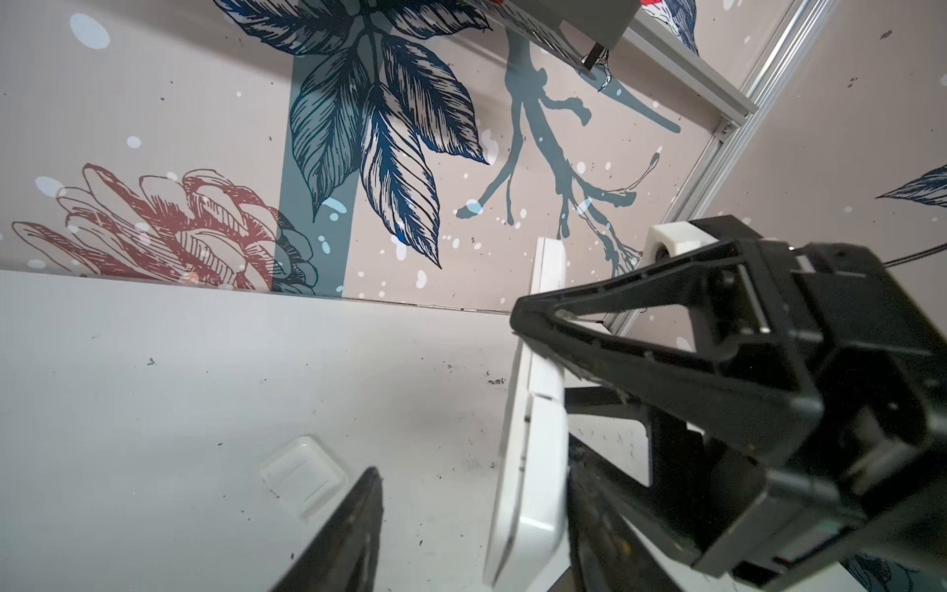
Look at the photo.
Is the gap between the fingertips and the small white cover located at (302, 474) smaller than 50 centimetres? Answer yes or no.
yes
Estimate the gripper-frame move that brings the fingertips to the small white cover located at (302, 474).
12.4 centimetres to the left, 14.0 centimetres down and 10.5 centimetres forward
